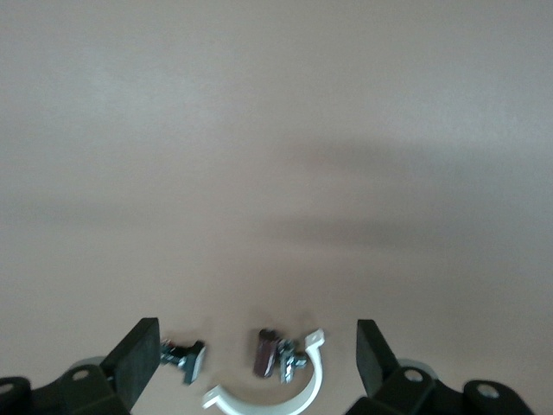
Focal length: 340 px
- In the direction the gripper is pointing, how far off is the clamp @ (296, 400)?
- Estimated 30.7 centimetres.
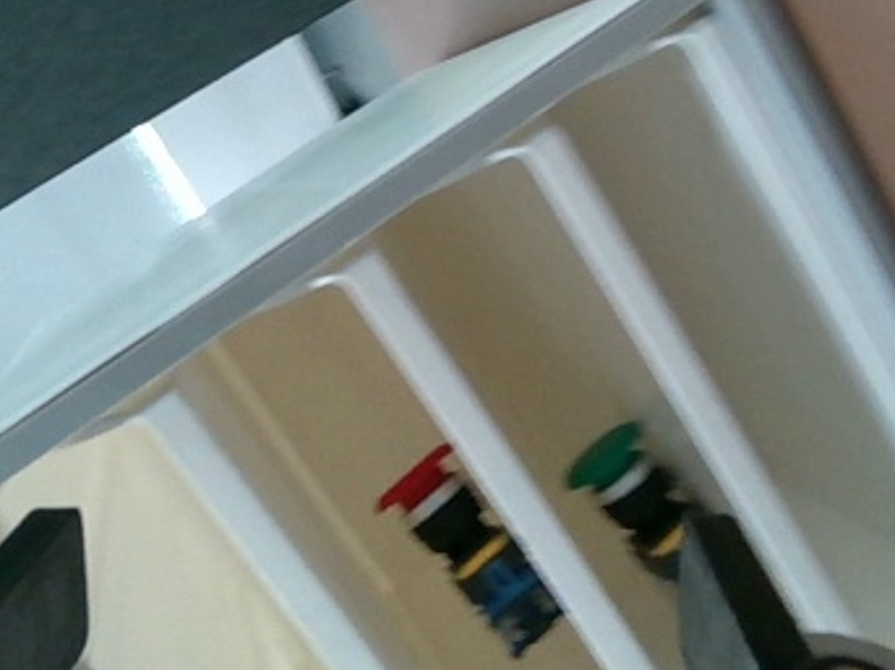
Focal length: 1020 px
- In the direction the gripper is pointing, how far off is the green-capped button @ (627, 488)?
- Estimated 23.2 centimetres.
